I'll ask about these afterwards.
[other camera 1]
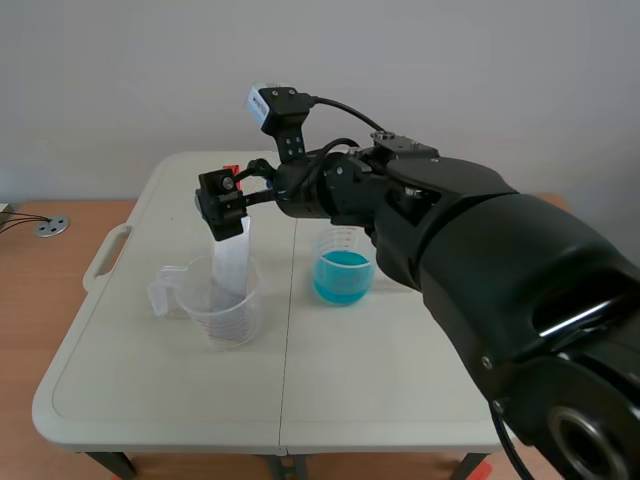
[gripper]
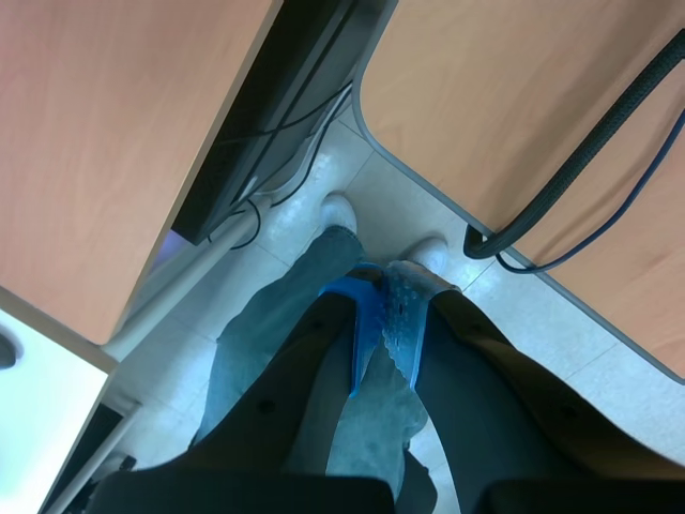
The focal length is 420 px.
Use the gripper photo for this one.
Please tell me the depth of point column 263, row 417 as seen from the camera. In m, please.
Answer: I'd say 0.066 m.
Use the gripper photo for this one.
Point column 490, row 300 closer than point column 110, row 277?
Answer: No.
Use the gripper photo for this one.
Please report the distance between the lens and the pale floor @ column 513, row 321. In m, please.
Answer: The pale floor @ column 513, row 321 sits about 1.191 m away.
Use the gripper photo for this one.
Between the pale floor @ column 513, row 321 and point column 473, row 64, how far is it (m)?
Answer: Approximately 1.006 m.
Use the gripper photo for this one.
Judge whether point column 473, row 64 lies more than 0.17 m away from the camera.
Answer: Yes.
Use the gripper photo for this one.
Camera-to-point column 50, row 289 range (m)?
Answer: About 0.512 m.
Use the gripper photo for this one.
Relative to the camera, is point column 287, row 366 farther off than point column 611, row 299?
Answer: No.
